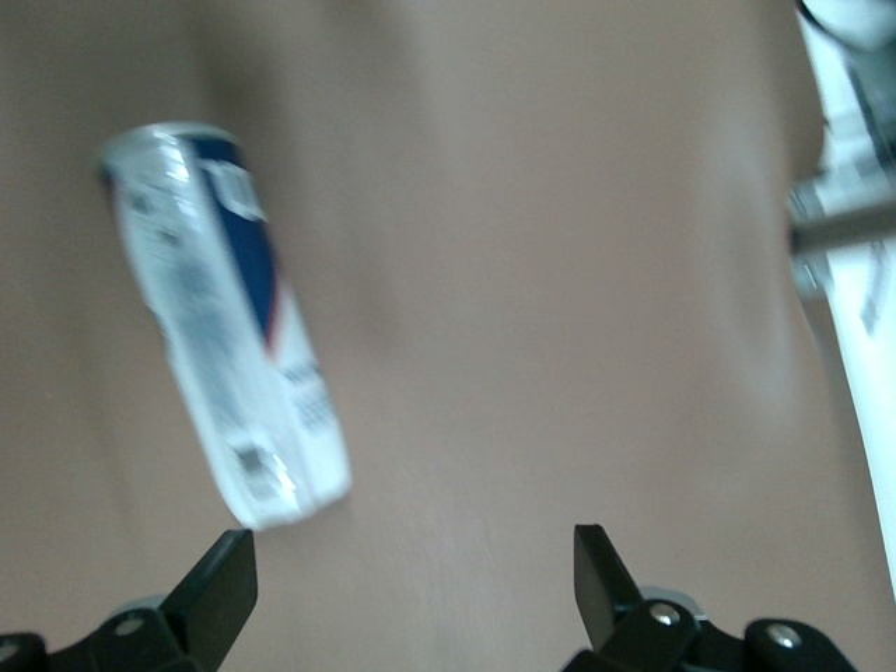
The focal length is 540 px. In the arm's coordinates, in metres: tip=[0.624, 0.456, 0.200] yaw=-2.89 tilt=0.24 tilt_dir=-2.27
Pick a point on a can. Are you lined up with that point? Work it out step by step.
Can: at (219, 297)
Spot straight below the gripper: (373, 435)
Error right in the picture: about -0.084 m
Error up in the picture: about 0.086 m
Picture right, in the arm's axes = (cos(yaw), sin(yaw)) = (cos(-2.89), sin(-2.89)) = (-0.969, -0.249)
Picture up, in the arm's axes = (-sin(yaw), cos(yaw)) = (0.249, -0.969)
Move = error right * picture right + error up * picture up = -0.084 * (-0.969, -0.249) + 0.086 * (0.249, -0.969) = (0.103, -0.062) m
Target = tip + move = (0.624, 0.456) + (0.103, -0.062) = (0.727, 0.394) m
Distance to move = sqrt(0.103^2 + (-0.062)^2) = 0.120 m
Lined up (within 0.02 m)? 0.120 >= 0.02, so no
